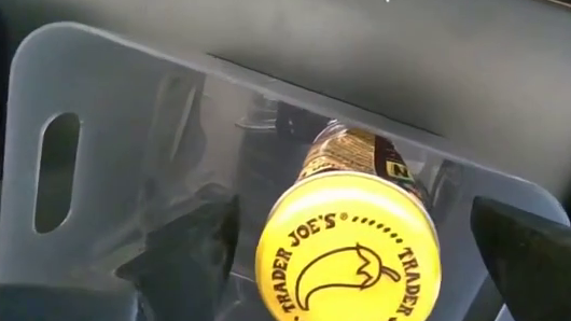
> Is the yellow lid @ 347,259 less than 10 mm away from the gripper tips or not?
No.
